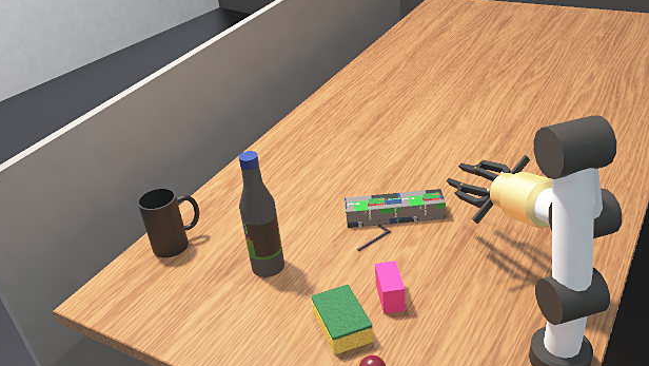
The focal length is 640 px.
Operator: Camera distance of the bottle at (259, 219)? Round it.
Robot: 41 in.
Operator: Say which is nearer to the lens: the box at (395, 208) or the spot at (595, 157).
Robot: The spot at (595, 157).
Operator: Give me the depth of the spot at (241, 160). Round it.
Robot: 39 in.
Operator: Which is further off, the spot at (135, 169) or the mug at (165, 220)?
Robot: The spot at (135, 169).
